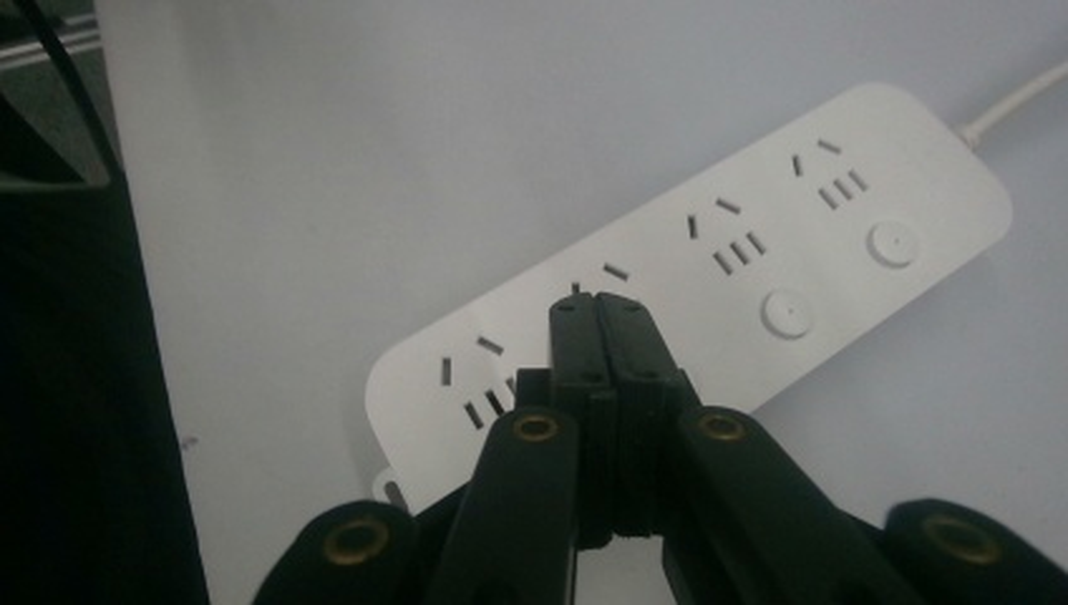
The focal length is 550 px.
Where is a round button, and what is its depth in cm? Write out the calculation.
Pixel: (787, 311)
Opposite edges: (768, 296), (804, 332)
Apparent size = sqrt((804 - 768)^2 + (332 - 296)^2) = 51 px
Physical size ≈ 1.4 cm
Depth = focal length * physical size / apparent size = 550 * 1.4 / 51 = 15.1 cm
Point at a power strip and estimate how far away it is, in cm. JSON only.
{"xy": [777, 255], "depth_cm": 16.3}
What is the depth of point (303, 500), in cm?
16.6
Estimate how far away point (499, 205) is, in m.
0.201
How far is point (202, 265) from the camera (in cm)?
19.0
